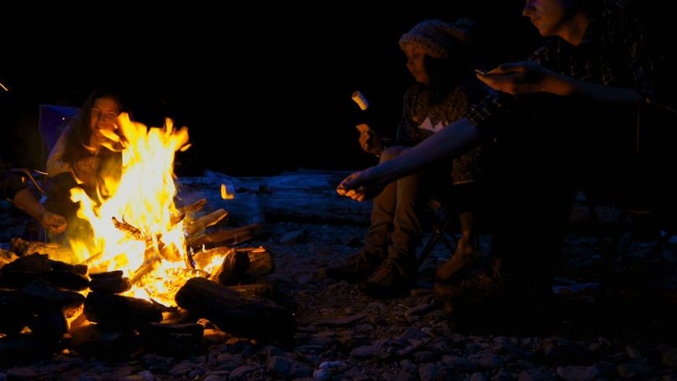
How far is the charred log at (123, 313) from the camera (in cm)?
285.5
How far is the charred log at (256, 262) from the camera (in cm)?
377.1
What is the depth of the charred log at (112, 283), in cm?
306.1
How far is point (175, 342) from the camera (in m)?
2.73
